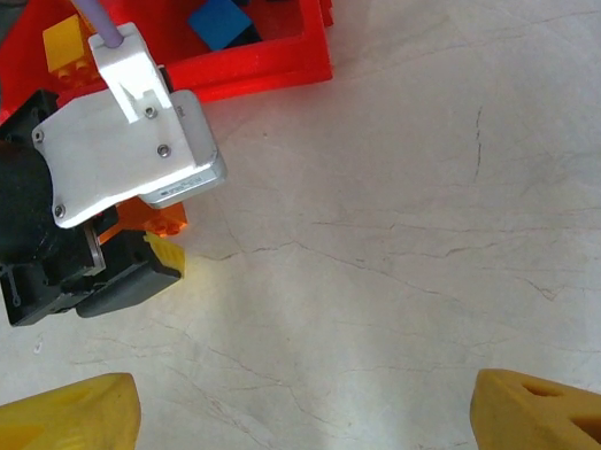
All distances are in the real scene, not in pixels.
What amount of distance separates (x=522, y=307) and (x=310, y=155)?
15.2 cm

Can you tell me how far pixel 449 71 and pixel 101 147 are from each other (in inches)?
8.13

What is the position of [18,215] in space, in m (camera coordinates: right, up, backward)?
(-0.119, 0.004, -0.188)

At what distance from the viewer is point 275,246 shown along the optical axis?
0.287 metres

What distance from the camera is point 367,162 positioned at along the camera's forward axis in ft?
0.922

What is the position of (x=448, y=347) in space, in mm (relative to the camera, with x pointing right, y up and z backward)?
(81, -67, -246)

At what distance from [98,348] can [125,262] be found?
0.393 feet

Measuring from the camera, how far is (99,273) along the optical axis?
0.224 meters

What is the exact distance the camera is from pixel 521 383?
82 millimetres

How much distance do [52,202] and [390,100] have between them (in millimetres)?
200

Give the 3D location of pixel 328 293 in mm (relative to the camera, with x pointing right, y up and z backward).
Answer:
(16, -41, -271)

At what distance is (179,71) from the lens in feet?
0.900

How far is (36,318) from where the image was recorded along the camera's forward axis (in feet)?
0.715

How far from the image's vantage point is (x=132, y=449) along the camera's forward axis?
9.1 centimetres

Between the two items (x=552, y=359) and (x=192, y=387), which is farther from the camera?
(x=192, y=387)

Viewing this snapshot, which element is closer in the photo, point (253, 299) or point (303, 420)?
point (303, 420)

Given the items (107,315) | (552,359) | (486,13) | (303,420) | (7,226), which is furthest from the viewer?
(107,315)

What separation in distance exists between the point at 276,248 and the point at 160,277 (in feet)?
0.252

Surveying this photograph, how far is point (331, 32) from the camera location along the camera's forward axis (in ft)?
1.009

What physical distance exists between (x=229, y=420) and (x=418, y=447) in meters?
0.111

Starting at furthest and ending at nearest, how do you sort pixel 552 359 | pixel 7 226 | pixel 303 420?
pixel 303 420 > pixel 552 359 > pixel 7 226

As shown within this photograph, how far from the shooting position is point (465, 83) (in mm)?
274
